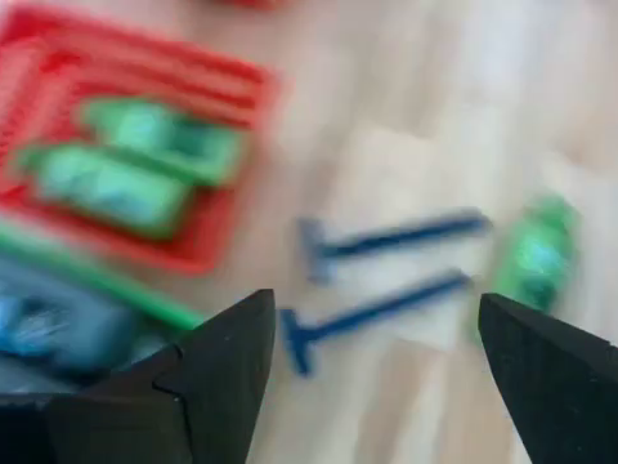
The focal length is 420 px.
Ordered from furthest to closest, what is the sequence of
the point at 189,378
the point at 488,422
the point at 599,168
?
the point at 599,168 → the point at 488,422 → the point at 189,378

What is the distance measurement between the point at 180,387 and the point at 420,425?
0.209m

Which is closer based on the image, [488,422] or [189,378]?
[189,378]

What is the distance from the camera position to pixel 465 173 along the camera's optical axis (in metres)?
0.265

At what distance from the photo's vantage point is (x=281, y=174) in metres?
0.267

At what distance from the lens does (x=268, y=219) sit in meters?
0.260

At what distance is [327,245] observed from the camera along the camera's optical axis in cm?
25.5

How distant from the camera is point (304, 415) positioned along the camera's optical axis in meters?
0.235

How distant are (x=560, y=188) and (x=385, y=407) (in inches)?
7.06

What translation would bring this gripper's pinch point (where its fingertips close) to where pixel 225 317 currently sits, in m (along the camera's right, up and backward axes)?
(-0.036, 0.002, 0.020)

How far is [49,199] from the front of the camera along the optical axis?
240 millimetres

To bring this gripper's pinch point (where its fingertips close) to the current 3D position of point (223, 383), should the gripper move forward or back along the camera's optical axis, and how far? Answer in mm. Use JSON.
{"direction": "back", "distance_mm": 36}

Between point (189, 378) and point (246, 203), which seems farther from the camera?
point (246, 203)

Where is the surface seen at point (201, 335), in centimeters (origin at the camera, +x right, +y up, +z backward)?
(-2.0, -1.9, -7.9)

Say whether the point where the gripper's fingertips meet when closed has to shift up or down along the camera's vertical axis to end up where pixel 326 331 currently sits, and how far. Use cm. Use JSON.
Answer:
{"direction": "down", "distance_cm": 3.8}

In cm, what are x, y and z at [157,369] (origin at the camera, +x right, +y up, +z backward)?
(-2.3, -2.1, -6.6)

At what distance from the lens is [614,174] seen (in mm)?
263

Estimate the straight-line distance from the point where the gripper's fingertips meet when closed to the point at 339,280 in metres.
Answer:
0.143

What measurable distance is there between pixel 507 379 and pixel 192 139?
0.679 ft

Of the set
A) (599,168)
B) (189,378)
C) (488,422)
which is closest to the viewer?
(189,378)

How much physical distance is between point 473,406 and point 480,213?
0.384 ft

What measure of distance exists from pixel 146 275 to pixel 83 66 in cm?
12.8

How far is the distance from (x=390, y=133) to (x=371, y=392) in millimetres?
162

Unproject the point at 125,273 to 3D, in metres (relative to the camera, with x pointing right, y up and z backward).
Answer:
(-0.108, -0.025, -0.255)

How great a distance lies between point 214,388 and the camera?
0.069 metres

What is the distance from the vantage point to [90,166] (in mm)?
240

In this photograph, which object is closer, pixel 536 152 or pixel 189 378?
pixel 189 378
